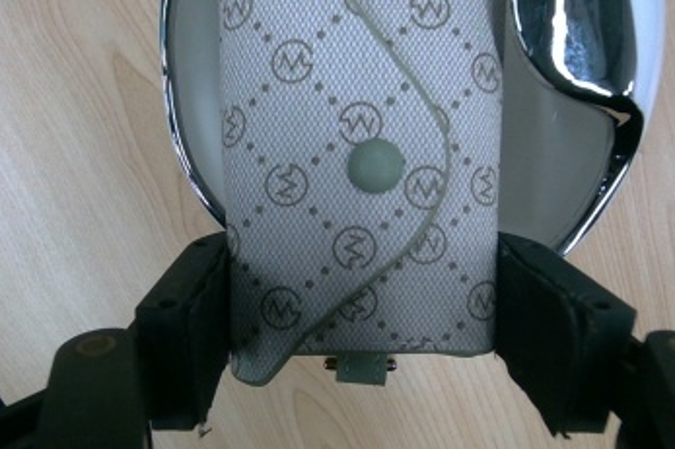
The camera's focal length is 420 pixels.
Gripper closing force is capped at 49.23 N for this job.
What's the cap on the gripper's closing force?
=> The closing force is capped at 49.23 N.
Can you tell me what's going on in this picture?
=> A black two-fingered gripper is around a grey patterned pouch, with a shiny chrome-edged object behind it and a light wood-look surface below.
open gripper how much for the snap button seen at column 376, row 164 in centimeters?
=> about 1.1 cm
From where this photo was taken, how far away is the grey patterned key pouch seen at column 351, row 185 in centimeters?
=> about 8.1 cm
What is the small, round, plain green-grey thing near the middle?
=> A snap button.
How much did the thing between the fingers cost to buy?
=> The photo can't tell me its price.
